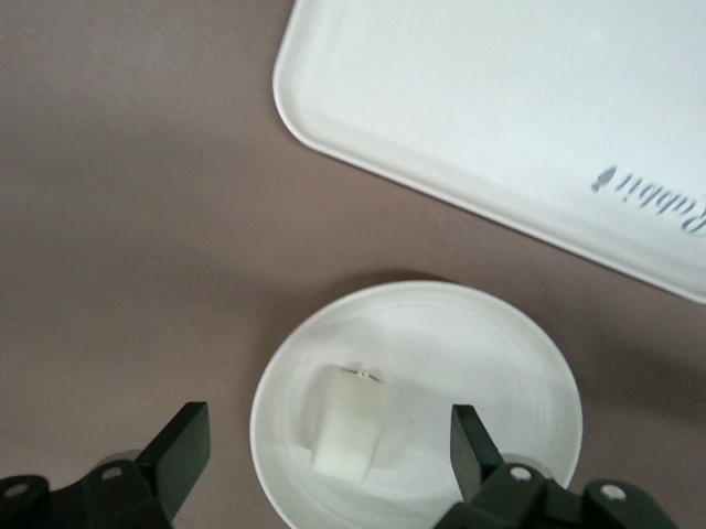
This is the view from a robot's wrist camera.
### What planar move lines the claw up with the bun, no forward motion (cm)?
0.7cm right, 4.3cm down

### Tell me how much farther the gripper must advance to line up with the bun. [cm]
about 8.2cm

